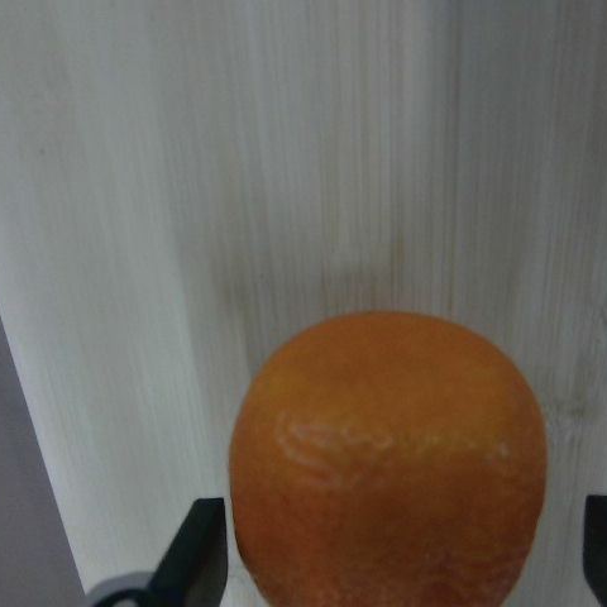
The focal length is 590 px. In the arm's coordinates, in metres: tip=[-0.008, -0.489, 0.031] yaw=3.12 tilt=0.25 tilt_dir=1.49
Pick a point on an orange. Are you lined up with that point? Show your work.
Orange: at (388, 455)
Going straight down, the gripper lands at: (394, 459)
Gap right in the image: about -0.004 m
Gap up in the image: about 0.045 m
Image right, in the arm's axes = (cos(yaw), sin(yaw)) = (cos(3.12), sin(3.12)) = (-1.000, 0.022)
Image up, in the arm's axes = (-sin(yaw), cos(yaw)) = (-0.022, -1.000)
Move = gap right * image right + gap up * image up = -0.004 * (-1.000, 0.022) + 0.045 * (-0.022, -1.000) = (0.003, -0.045) m
Target = tip + move = (-0.008, -0.489) + (0.003, -0.045) = (-0.005, -0.534) m
Length of the move = sqrt(0.003^2 + (-0.045)^2) = 0.045 m
Lined up (within 0.02 m)? 0.045 >= 0.02, so no
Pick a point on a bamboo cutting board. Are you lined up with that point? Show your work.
Bamboo cutting board: at (202, 177)
Going straight down, the gripper lands at: (394, 459)
Gap right in the image: about -0.050 m
Gap up in the image: about 0.089 m
Image right, in the arm's axes = (cos(yaw), sin(yaw)) = (cos(3.12), sin(3.12)) = (-1.000, 0.022)
Image up, in the arm's axes = (-sin(yaw), cos(yaw)) = (-0.022, -1.000)
Move = gap right * image right + gap up * image up = -0.050 * (-1.000, 0.022) + 0.089 * (-0.022, -1.000) = (0.048, -0.090) m
Target = tip + move = (-0.008, -0.489) + (0.048, -0.090) = (0.040, -0.579) m
Length of the move = sqrt(0.048^2 + (-0.090)^2) = 0.102 m
Lined up (within 0.02 m)? 0.102 >= 0.02, so no
